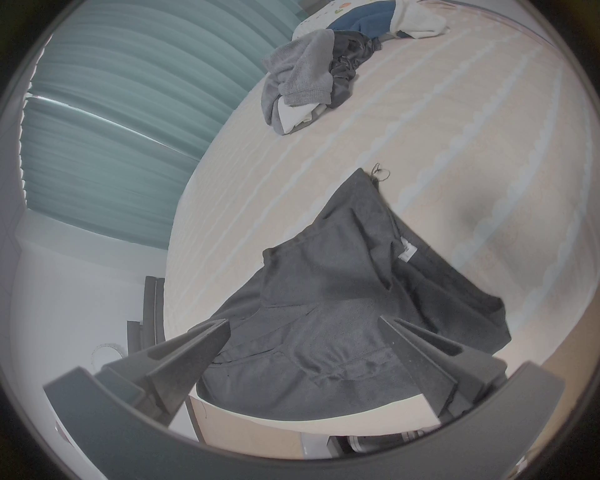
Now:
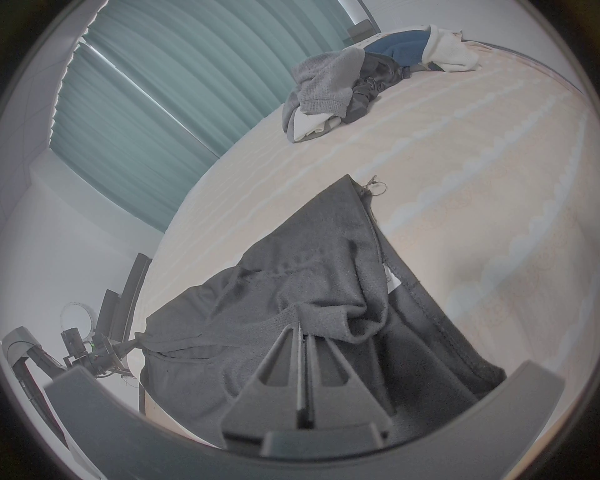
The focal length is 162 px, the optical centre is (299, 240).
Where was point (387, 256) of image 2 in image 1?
[402, 231]
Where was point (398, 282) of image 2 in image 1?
[415, 249]
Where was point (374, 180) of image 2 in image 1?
[378, 167]
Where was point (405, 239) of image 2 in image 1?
[413, 215]
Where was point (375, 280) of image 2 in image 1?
[398, 251]
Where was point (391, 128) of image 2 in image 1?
[379, 111]
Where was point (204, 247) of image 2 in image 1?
[224, 254]
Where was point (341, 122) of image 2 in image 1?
[327, 108]
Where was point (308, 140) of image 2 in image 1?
[298, 130]
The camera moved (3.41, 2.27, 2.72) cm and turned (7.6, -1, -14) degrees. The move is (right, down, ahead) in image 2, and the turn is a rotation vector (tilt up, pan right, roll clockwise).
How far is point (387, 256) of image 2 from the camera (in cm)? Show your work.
In image 1: (402, 231)
Lens distortion: too large to triangulate
Depth ≈ 10.6 cm
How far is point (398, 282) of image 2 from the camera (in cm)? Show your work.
In image 1: (415, 249)
Lens distortion: too large to triangulate
Depth ≈ 9.5 cm
